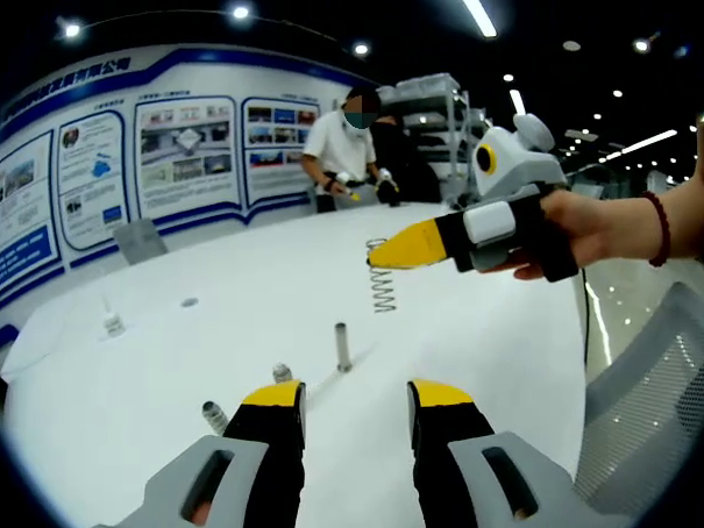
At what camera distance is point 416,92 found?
196.8 cm

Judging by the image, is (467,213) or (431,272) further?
(431,272)

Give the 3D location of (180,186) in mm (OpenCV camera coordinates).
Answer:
(-1432, -653, 1632)

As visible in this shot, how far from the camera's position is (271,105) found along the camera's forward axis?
6.637 ft

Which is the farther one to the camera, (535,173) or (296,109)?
(296,109)

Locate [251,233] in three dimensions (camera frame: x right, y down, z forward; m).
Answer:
(-0.439, -0.136, 1.016)

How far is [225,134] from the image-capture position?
1787 mm

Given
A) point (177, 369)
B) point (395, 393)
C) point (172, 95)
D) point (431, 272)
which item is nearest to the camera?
point (395, 393)

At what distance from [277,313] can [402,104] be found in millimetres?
2632

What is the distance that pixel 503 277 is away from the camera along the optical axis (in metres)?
0.45

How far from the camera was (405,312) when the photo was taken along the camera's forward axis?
0.36 metres

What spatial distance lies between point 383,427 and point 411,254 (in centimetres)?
15.0

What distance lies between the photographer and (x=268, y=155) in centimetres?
217.5

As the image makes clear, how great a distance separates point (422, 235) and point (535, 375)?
0.724 feet

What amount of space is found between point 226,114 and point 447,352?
2.42 meters

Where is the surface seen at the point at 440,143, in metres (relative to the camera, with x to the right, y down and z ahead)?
(0.851, -1.163, 2.070)

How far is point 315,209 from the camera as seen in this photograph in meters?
2.81

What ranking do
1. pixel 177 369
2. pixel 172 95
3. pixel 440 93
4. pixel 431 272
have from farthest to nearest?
pixel 440 93, pixel 172 95, pixel 431 272, pixel 177 369

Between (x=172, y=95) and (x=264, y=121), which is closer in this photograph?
(x=172, y=95)

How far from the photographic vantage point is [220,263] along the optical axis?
0.63 m

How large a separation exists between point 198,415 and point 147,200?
206.0 centimetres

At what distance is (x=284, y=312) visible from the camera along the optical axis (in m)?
0.37

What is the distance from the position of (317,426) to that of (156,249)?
1511 millimetres
